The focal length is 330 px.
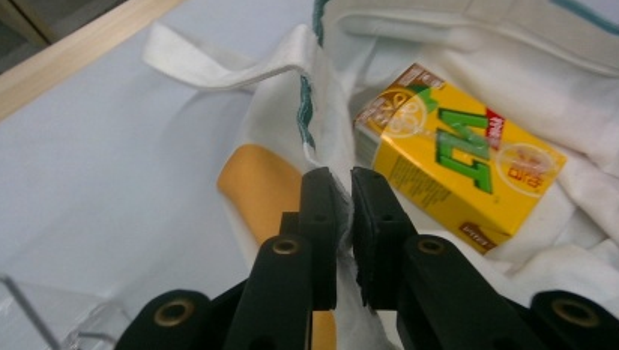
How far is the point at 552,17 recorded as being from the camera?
0.201 meters

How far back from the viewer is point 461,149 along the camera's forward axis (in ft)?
0.604

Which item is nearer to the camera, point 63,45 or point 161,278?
point 161,278

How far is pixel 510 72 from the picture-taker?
0.726 ft

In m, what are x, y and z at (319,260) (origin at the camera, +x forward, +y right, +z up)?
(0.078, 0.002, -0.021)

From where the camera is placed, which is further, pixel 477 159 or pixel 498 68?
pixel 498 68

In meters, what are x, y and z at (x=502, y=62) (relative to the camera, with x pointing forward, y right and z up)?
(0.222, 0.133, 0.077)

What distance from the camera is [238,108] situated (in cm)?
25.1

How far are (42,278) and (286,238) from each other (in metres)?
0.202

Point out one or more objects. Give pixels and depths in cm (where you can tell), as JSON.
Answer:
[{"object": "carton", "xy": [455, 167], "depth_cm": 17.9}, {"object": "rim fabric", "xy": [310, 122]}]

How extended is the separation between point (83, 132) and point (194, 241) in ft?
0.412

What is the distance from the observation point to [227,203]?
0.212 meters

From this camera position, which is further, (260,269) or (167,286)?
(167,286)

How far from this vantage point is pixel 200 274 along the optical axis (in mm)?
196

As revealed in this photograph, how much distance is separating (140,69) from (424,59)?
226 millimetres

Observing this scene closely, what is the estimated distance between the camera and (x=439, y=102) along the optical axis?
0.648 feet

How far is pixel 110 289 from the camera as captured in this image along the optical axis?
191 millimetres

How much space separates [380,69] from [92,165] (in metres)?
0.213
